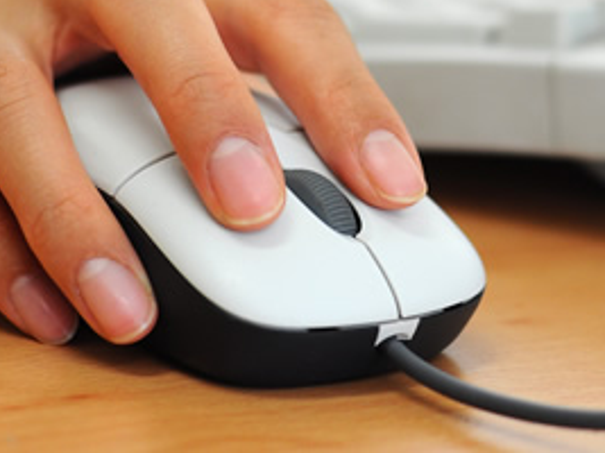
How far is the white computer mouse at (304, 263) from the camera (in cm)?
54.3
